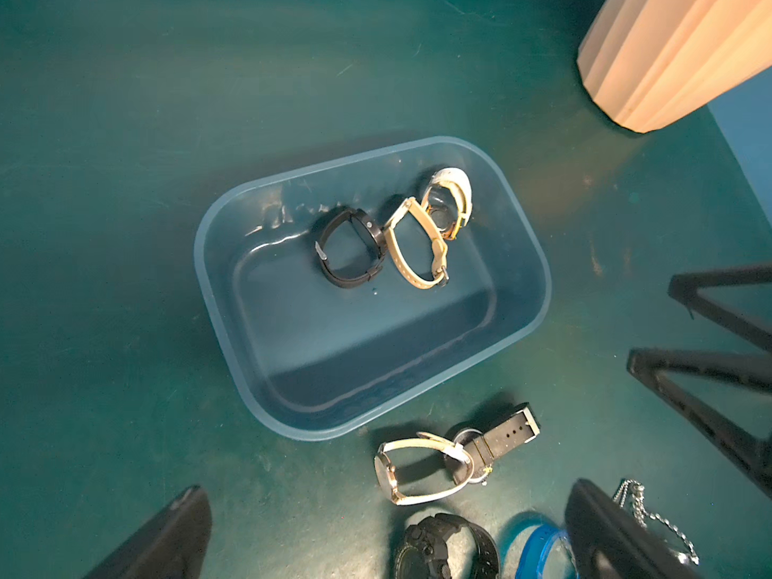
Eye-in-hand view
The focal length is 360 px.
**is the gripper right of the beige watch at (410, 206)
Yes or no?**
No.

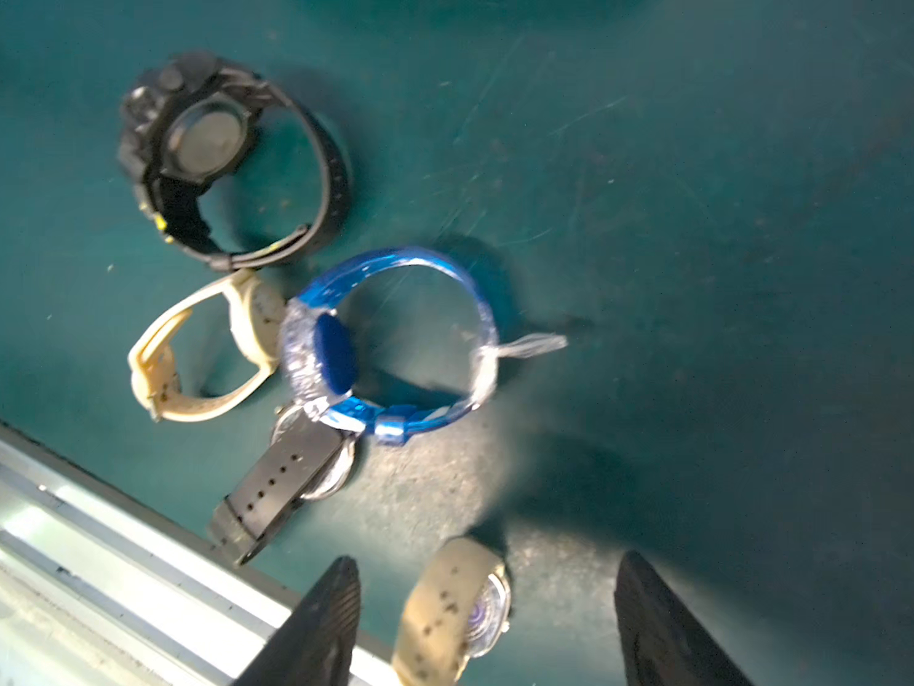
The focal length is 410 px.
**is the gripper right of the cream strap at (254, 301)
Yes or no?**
Yes.

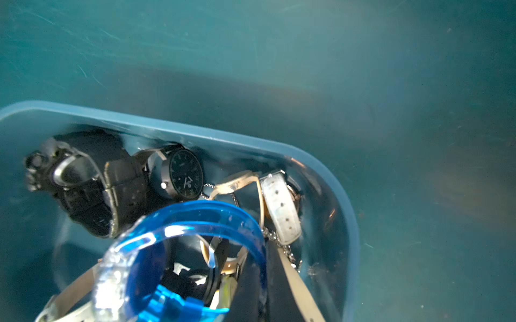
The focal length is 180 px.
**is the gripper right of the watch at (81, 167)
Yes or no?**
Yes.

